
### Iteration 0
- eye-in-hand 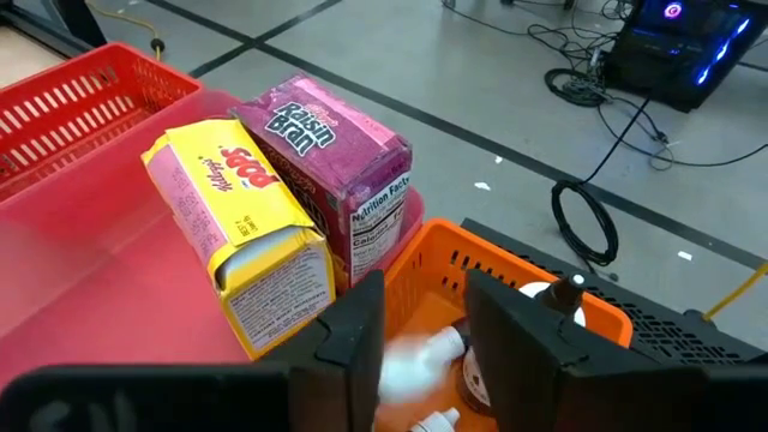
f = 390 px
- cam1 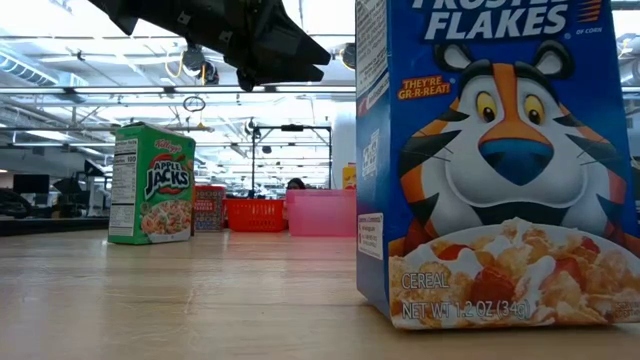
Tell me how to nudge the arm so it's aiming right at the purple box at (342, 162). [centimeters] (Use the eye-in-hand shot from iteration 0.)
left by 2.7, up by 2.4


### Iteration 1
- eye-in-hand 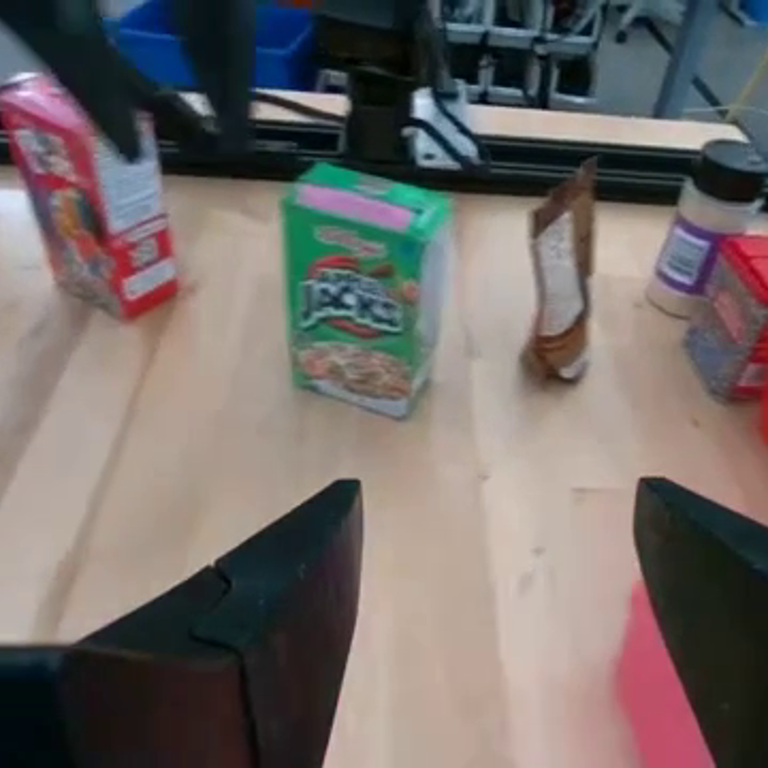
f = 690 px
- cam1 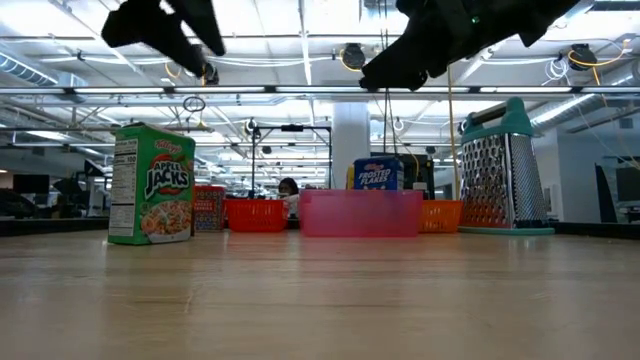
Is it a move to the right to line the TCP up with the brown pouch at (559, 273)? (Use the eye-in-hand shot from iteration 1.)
Yep

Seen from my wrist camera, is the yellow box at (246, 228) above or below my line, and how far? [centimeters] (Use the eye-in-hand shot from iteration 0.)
up by 1.1

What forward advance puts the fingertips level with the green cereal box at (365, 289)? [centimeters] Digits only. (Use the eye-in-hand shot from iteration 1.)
23.6

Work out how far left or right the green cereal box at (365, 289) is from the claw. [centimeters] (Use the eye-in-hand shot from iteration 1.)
left by 4.3

